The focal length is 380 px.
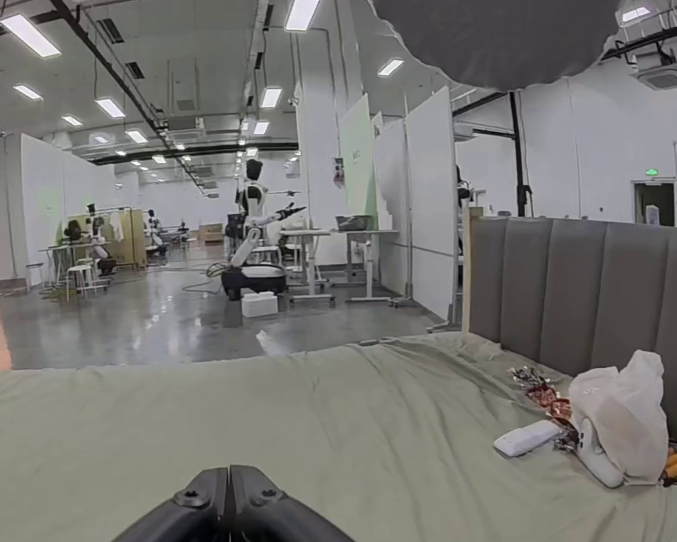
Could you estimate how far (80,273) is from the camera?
15.076 ft

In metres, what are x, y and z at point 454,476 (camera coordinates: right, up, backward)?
(0.180, -0.283, -0.491)

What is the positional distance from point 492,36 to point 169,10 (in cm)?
643.5

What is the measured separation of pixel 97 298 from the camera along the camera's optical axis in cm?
431.3

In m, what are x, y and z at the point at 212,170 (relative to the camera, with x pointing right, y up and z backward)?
(-2.300, 1.923, -6.806)

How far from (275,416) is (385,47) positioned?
7566 mm

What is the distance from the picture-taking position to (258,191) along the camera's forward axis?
3939mm

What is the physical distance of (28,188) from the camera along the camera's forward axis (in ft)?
16.54

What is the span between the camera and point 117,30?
524.4cm

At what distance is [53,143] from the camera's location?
19.295 feet

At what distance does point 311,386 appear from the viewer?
31.84 inches

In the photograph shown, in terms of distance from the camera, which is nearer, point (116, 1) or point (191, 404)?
point (191, 404)

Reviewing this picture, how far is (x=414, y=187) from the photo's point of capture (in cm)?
336.6

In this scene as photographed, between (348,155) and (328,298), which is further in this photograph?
(348,155)

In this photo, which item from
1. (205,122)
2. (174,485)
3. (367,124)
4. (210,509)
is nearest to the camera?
(210,509)

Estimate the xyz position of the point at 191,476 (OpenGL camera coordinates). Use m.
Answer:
(-0.199, -0.297, -0.470)

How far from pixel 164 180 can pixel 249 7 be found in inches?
139.35

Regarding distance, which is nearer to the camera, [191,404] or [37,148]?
[191,404]

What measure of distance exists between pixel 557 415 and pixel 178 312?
359.3 centimetres

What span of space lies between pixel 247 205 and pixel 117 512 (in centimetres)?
374.1

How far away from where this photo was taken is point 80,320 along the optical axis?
131.11 inches

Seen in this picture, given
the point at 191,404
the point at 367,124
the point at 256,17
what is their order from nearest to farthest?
the point at 191,404, the point at 367,124, the point at 256,17

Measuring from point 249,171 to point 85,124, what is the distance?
4820 millimetres
